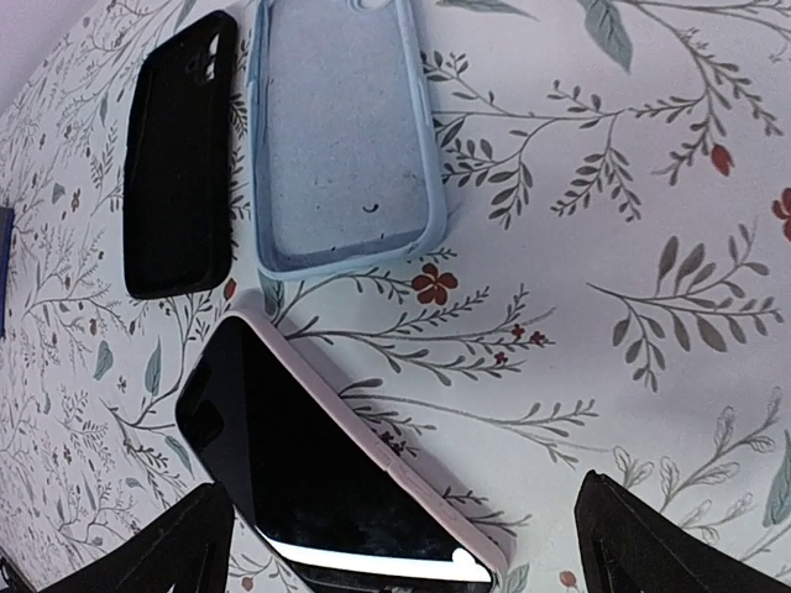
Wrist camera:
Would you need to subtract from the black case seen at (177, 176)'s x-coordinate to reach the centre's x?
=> no
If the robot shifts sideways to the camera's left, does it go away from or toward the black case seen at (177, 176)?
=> toward
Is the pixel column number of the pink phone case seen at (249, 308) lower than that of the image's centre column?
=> yes
